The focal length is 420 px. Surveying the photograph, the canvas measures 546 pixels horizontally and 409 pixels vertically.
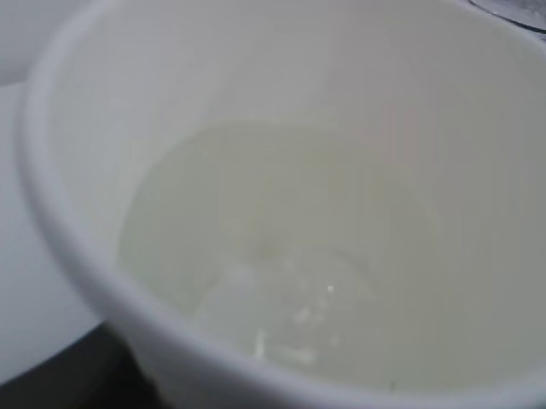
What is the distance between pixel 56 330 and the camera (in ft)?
0.579

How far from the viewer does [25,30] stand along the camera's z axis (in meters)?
0.315

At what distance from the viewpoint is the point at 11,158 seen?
0.249 m

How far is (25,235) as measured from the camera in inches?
8.26
